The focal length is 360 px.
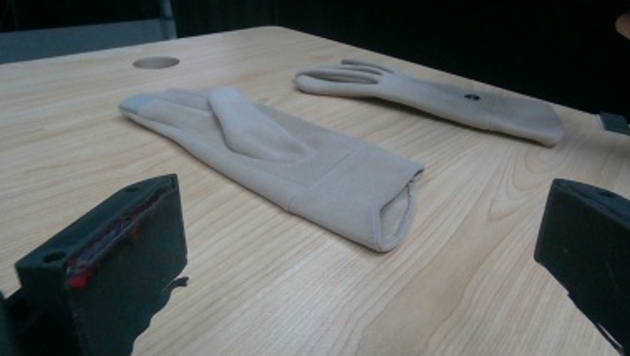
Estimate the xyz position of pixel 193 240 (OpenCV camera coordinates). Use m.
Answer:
(-0.061, 0.032, 0.183)

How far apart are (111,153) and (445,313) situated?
231 millimetres

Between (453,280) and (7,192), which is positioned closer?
(453,280)

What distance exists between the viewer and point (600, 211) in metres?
0.07

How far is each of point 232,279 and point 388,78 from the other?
26.4 centimetres

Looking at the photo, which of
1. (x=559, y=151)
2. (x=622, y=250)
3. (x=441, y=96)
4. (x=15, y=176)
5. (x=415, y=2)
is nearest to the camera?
(x=622, y=250)

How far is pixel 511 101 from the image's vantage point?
35.5 cm

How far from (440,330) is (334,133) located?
17.4 cm

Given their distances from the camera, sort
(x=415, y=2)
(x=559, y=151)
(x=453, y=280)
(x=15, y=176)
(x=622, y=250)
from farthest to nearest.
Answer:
1. (x=415, y=2)
2. (x=559, y=151)
3. (x=15, y=176)
4. (x=453, y=280)
5. (x=622, y=250)

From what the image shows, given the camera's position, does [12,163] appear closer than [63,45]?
Yes

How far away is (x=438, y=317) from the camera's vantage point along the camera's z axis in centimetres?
15.1

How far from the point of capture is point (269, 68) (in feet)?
1.38

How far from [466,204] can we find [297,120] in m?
0.15

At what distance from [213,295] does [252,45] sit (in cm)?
42.4

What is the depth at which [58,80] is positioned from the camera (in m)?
0.36

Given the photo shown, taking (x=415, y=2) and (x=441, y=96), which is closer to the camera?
(x=441, y=96)

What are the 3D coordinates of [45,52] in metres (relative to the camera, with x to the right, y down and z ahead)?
(-0.727, -0.341, 0.989)

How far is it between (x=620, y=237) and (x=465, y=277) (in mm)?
112

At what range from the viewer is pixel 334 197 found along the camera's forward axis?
21.6cm

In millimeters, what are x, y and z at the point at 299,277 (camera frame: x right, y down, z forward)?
(-7, 46, 167)

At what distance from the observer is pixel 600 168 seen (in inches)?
10.28

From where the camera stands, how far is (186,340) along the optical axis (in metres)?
0.14

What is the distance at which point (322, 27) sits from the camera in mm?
773
